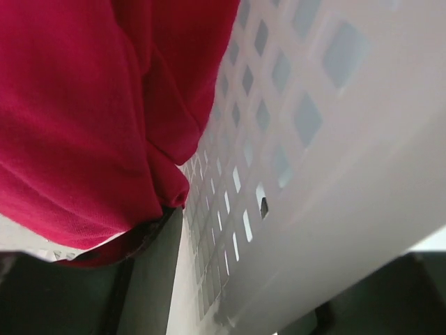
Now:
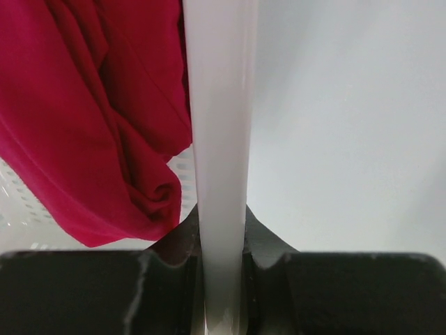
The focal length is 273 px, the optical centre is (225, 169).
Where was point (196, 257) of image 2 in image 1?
on the gripper
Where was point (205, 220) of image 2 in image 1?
moved
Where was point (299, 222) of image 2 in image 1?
out of view
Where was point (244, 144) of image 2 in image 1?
moved
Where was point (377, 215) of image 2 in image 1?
out of view
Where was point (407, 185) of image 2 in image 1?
out of view
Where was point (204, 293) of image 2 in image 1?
on the gripper
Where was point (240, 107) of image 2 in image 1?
moved
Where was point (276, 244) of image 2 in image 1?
on the gripper
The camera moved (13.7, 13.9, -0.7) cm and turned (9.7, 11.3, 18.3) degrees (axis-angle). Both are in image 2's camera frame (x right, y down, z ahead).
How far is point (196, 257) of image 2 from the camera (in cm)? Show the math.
Match in image 1: it moves with the camera, so can't triangulate
Depth by eye: about 7.1 cm
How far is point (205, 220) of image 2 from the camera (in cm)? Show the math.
Match in image 1: it moved, so can't triangulate
Depth by eye: about 7.6 cm
